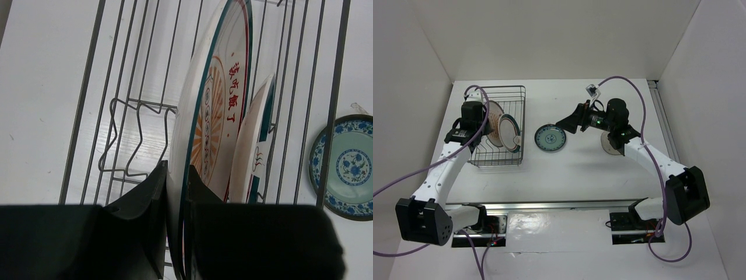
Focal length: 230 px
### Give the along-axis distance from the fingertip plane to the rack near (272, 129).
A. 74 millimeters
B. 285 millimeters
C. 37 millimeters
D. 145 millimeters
D

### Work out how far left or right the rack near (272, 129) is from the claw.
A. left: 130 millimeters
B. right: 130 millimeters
B

